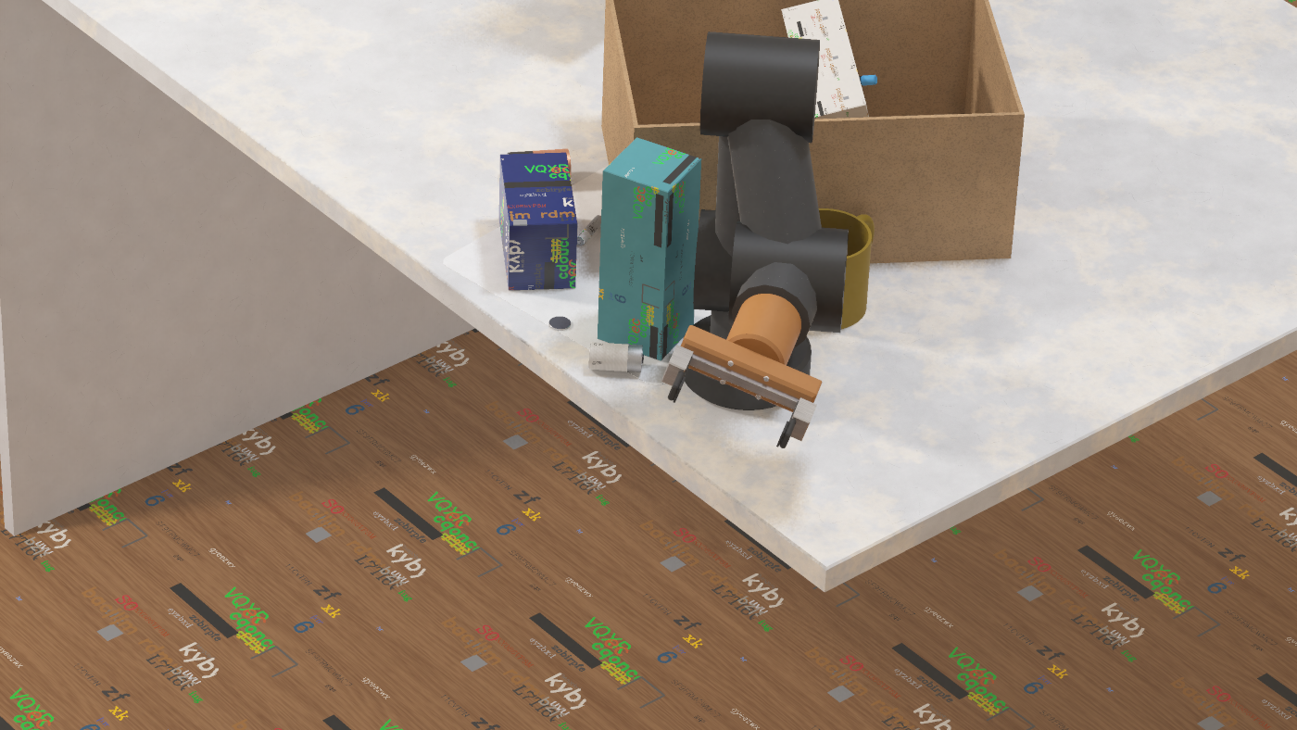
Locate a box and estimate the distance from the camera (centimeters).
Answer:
(648, 247), 449.0 centimeters

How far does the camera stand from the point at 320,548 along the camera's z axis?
5618 mm

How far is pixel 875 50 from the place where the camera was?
4860mm

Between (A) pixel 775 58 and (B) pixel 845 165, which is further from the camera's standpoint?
(B) pixel 845 165

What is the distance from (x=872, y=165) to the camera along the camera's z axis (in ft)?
15.194

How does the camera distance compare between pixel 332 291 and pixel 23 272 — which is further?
pixel 332 291

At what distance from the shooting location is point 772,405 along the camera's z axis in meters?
4.498

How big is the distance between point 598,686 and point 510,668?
10.4 centimetres

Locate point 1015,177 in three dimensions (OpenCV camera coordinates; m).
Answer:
(0.358, -0.183, 4.659)

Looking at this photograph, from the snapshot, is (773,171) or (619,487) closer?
(773,171)

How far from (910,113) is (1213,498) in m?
1.026

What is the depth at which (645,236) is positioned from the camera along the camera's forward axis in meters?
4.485

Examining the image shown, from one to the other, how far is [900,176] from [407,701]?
3.537 feet

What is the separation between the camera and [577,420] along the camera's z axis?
5.837m

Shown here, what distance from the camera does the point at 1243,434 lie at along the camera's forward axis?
585.9 cm

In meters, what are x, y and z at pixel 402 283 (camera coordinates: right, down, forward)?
(-0.302, -0.101, 5.853)

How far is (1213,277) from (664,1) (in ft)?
2.018

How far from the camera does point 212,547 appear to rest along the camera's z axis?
5615mm
